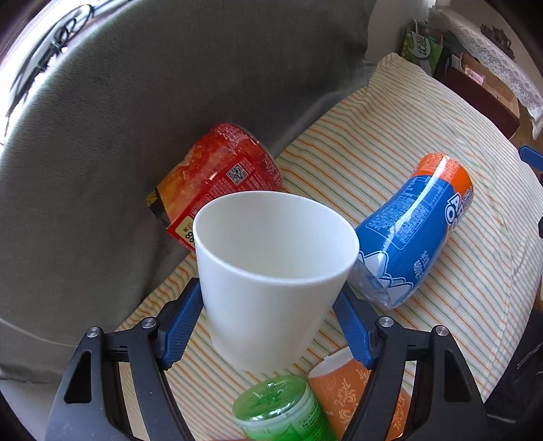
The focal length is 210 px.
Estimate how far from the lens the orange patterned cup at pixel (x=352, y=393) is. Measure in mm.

approximately 90 mm

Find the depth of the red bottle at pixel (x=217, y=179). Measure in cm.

approximately 13.5 cm

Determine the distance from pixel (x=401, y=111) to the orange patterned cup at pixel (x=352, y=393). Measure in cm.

approximately 28.2 cm

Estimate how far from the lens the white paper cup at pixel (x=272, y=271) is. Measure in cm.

approximately 12.1 cm

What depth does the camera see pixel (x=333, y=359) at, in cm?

approximately 11.0 cm

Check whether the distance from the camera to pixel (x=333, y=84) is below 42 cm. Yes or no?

yes

